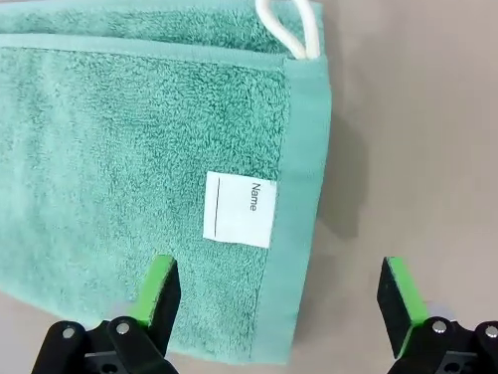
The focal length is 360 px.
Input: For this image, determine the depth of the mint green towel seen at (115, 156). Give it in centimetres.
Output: 16.0 cm
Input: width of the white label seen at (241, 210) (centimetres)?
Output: 3.2 cm
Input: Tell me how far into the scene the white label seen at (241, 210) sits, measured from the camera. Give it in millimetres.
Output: 159 mm
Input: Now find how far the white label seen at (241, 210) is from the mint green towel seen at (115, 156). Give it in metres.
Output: 0.066 m
